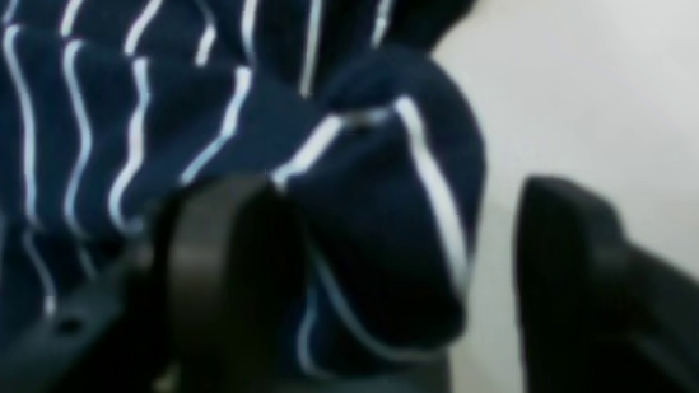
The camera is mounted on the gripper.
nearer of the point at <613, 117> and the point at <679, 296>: point at <679, 296>
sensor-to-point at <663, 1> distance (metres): 0.216
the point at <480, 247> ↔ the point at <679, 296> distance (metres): 0.143
